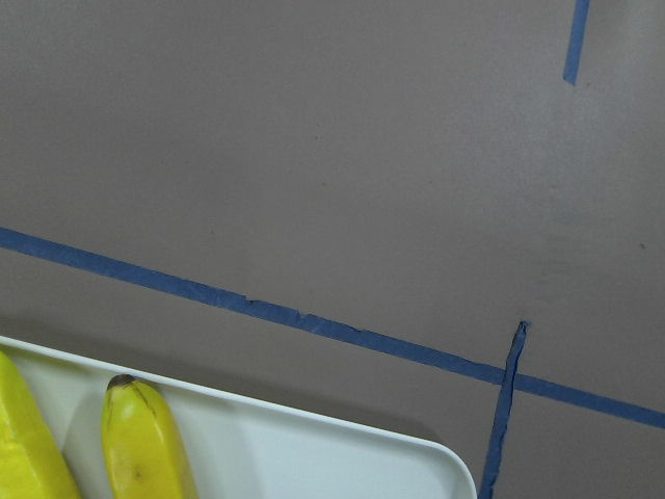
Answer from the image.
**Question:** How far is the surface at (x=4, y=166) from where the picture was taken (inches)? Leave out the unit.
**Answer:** 10.0

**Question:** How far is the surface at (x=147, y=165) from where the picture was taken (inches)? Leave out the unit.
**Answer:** 10.5

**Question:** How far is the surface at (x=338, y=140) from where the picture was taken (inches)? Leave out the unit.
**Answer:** 11.5

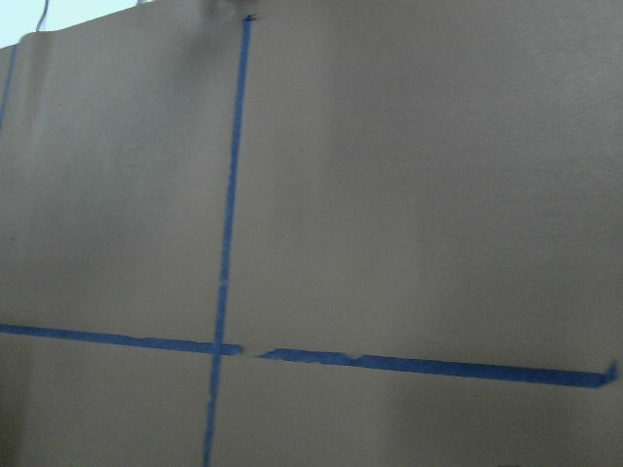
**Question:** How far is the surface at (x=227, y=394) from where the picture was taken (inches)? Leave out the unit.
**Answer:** 15.4

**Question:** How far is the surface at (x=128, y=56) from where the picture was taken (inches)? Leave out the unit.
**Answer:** 20.5

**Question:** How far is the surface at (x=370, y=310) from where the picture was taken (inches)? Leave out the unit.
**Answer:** 14.1

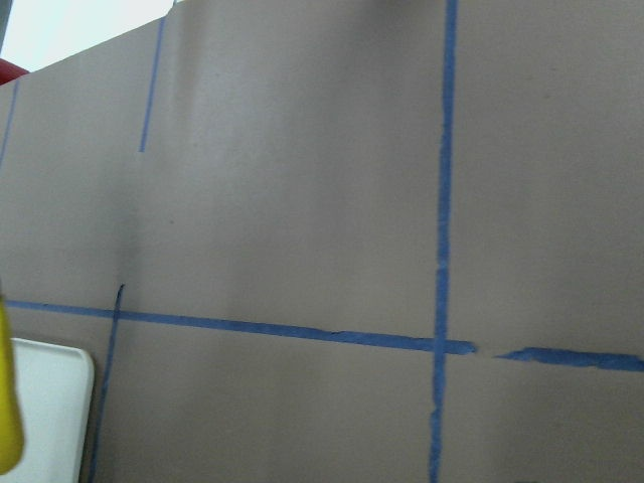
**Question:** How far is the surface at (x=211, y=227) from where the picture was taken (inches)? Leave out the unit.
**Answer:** 19.8

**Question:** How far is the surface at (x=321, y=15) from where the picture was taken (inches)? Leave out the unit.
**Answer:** 18.7

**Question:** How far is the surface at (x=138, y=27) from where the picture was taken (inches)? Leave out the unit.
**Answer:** 25.9

